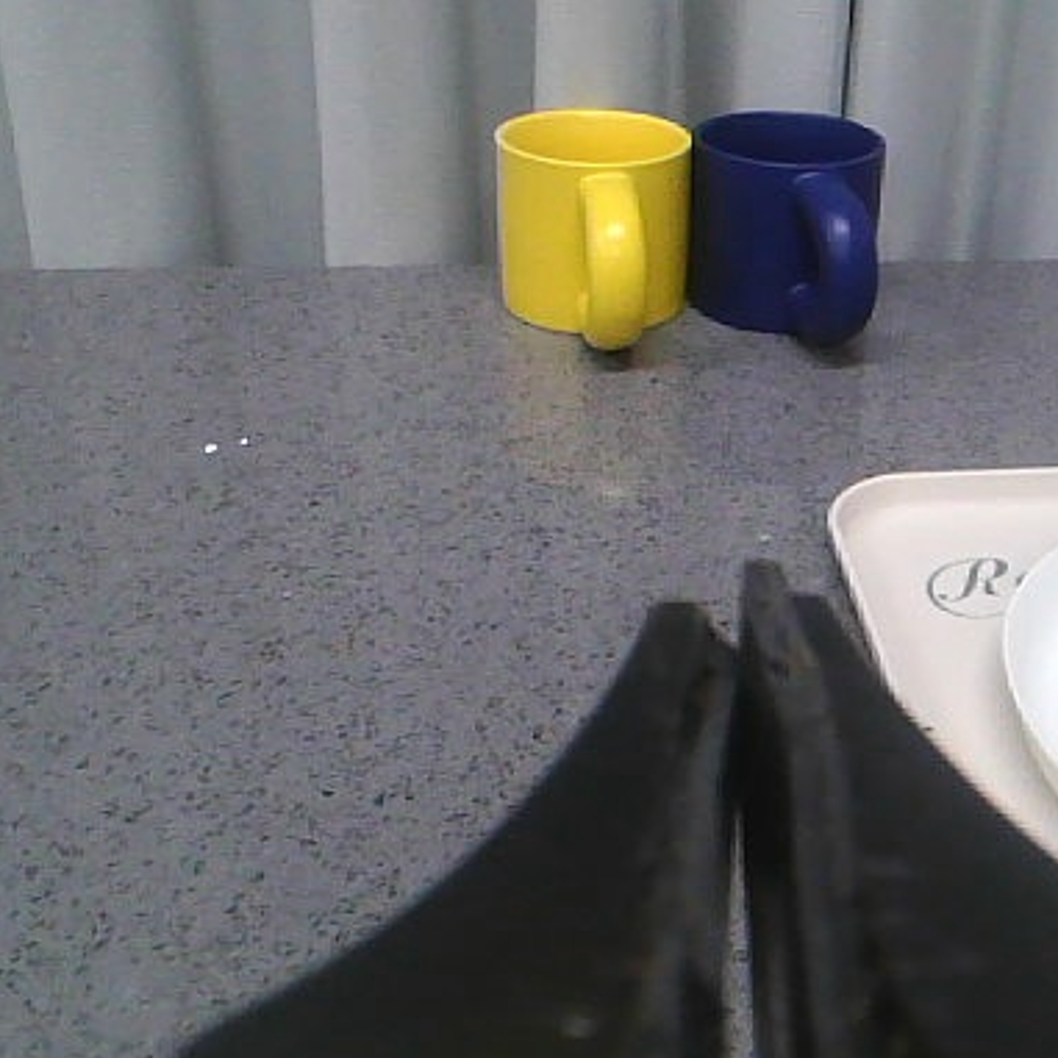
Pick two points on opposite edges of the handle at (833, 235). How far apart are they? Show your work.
Physical size ≈ 7.4 cm
Edge pixels: (833, 173), (833, 342)
Size in the image = 342 - 173 = 169 px
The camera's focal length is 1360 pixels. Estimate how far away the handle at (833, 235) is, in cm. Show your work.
Depth = focal length · physical size / size in the image = 1360 · 7.4 / 169 = 59.6 cm
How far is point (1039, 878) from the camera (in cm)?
7.4
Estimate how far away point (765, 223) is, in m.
0.606
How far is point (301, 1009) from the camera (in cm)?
6.0
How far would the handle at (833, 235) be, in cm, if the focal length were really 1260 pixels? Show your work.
Depth = focal length · physical size / size in the image = 1260 · 7.4 / 169 = 55.2 cm
